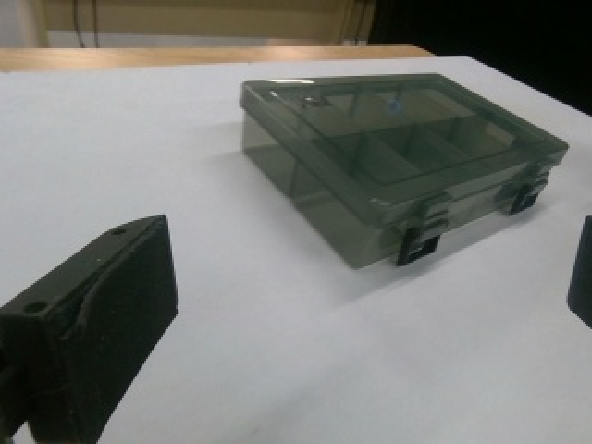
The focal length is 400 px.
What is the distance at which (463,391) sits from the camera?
0.163 meters

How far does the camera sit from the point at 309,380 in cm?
15.7

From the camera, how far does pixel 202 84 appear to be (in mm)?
351

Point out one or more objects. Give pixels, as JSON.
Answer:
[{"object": "box", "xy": [400, 147]}]

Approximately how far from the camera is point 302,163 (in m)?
0.214

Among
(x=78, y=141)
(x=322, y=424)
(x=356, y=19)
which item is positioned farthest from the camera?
(x=356, y=19)

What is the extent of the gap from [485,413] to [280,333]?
3.55 inches

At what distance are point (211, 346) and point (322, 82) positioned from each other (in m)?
0.198

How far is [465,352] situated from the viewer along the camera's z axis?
17.9cm

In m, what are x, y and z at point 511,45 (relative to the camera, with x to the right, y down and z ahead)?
(0.604, -0.496, 1.072)

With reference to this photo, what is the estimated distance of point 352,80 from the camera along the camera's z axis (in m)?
0.300

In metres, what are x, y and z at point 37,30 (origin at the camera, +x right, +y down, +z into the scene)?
(-0.809, -0.604, 1.328)

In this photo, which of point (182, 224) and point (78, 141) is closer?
point (182, 224)

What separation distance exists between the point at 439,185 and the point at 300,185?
0.250 feet

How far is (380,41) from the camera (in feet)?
4.937

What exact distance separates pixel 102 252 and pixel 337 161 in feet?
0.478

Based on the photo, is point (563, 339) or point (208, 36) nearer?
point (563, 339)

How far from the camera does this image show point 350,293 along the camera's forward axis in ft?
0.641
